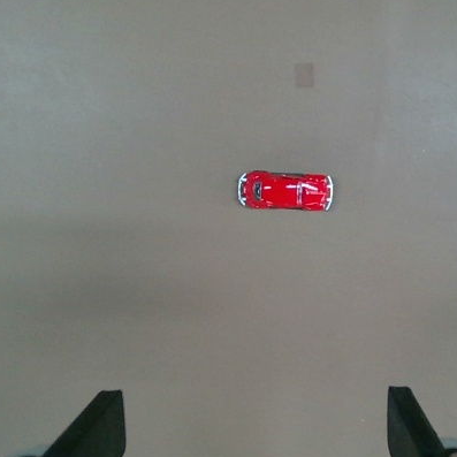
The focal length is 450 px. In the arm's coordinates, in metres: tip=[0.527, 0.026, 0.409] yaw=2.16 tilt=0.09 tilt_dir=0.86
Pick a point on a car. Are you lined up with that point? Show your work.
Car: pixel (261, 189)
Where the gripper would land: (270, 219)
Error right in the image ≈ -0.010 m
Error up in the image ≈ 0.041 m
Image right, in the arm's axes = (cos(yaw), sin(yaw)) = (cos(2.16), sin(2.16)) = (-0.556, 0.831)
Image up, in the arm's axes = (-sin(yaw), cos(yaw)) = (-0.831, -0.556)
Move = error right · image right + error up · image up = -0.010 · (-0.556, 0.831) + 0.041 · (-0.831, -0.556) = (-0.029, -0.031) m
New position = tip + move = (0.527, 0.026) + (-0.029, -0.031) = (0.498, -0.005) m
Length of the move = √((-0.029)² + (-0.031)²) = 0.042 m
Lined up (within 0.02 m)? 0.042 ≥ 0.02, so no
